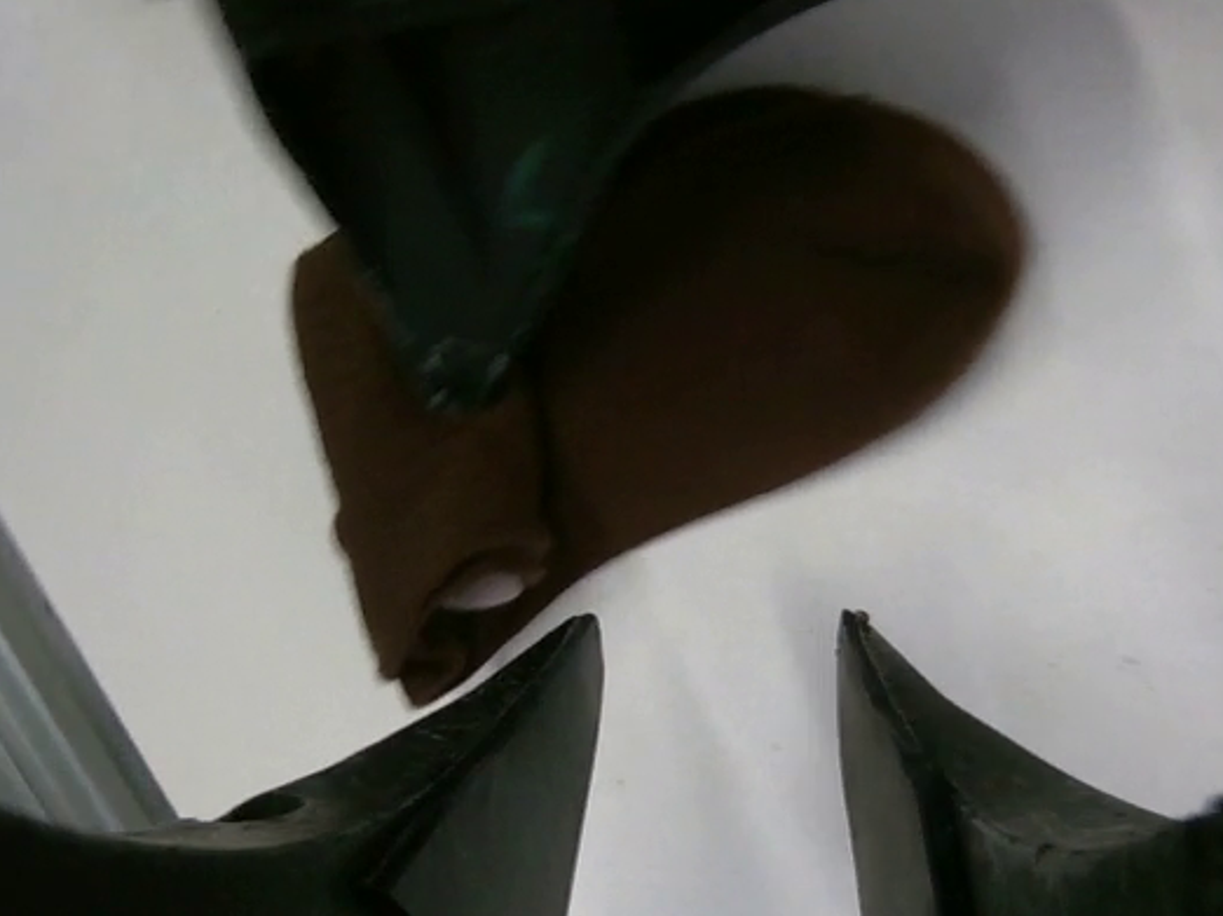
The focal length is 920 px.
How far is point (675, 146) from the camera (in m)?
0.197
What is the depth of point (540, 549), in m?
0.203
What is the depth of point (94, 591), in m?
0.238
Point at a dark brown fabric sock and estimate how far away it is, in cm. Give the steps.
Position in the image: (800, 256)
Opposite edges: (337, 493), (951, 136)
Apparent span = √((951 − 337)² + (493 − 136)²) = 710 px
Physical span ≈ 14.7 cm
Distance = focal length × physical span ÷ apparent span = 920 × 14.7 ÷ 710 = 19.0 cm
